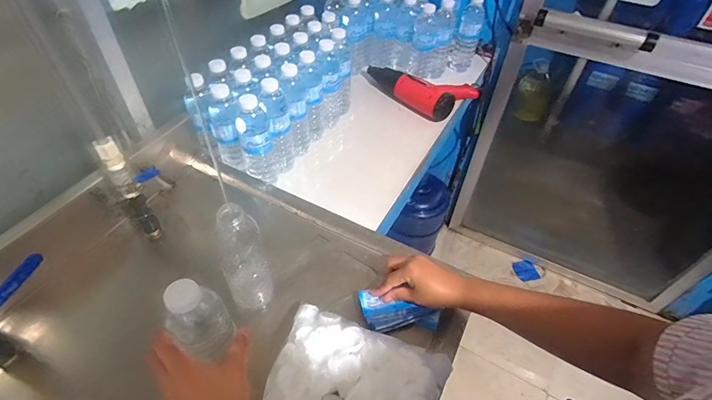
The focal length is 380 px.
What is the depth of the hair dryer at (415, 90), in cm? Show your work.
Edge pixels: (365, 72), (479, 95)
Actual size ≈ 31.4 cm
Size in the image = √((479 - 365)² + (95 - 72)²) = 116 px
Distance from the camera = focal length · actual size / size in the image = 380 · 31.4 / 116 = 102.9 cm
